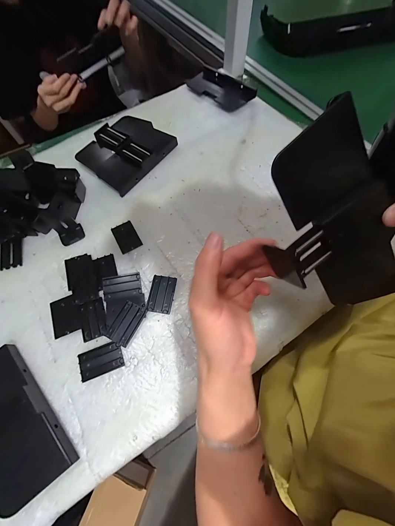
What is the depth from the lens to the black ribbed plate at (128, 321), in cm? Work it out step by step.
Edge pixels: (144, 304), (118, 345)
Real size across the view ≈ 6.7 cm
Size in the image = √((144 - 118)² + (345 - 304)²) = 49 px
Focal length ≈ 230 px
Distance = focal length · real size / size in the image = 230 · 6.7 / 49 = 31.4 cm
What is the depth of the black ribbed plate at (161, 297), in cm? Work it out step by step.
Edge pixels: (165, 276), (158, 313)
Real size across the view ≈ 5.6 cm
Size in the image = √((165 - 158)² + (313 - 276)²) = 38 px
Distance = focal length · real size / size in the image = 230 · 5.6 / 38 = 33.9 cm
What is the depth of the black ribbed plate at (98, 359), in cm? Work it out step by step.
Edge pixels: (79, 369), (122, 352)
Real size across the view ≈ 6.0 cm
Size in the image = √((122 - 79)² + (369 - 352)²) = 46 px
Distance = focal length · real size / size in the image = 230 · 6.0 / 46 = 30.0 cm
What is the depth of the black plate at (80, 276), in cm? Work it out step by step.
Edge pixels: (78, 255), (86, 302)
Real size across the view ≈ 7.2 cm
Size in the image = √((86 - 78)² + (302 - 255)²) = 48 px
Distance = focal length · real size / size in the image = 230 · 7.2 / 48 = 34.5 cm
